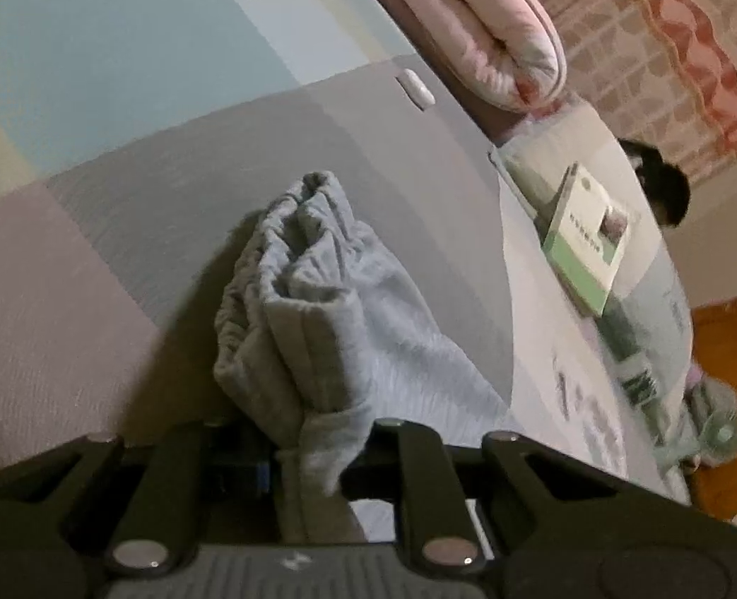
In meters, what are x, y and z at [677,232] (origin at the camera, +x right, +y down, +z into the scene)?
(1.754, -0.349, 2.569)

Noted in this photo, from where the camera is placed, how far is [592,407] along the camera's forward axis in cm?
58.3

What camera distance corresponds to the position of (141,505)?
2.69 inches

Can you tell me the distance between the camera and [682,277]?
2.315 metres

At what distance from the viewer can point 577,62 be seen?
2233 millimetres

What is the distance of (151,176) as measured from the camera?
164 millimetres

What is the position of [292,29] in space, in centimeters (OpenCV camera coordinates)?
(-5.5, -21.2, 37.1)

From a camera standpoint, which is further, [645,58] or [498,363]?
[645,58]

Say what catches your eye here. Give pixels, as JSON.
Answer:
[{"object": "bunched grey-blue garment", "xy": [323, 308]}]

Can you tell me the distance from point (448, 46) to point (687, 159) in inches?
82.08

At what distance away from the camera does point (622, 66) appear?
218.8 centimetres

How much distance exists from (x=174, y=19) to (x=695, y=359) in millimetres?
1926

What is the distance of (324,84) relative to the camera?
357mm

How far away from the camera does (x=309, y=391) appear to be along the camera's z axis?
11.9 centimetres

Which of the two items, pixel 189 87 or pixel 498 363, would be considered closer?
pixel 189 87

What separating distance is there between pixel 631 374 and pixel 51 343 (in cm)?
95.5

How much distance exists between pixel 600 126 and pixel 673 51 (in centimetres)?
170.5

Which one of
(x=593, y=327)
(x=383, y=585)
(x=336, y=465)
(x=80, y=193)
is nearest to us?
(x=383, y=585)
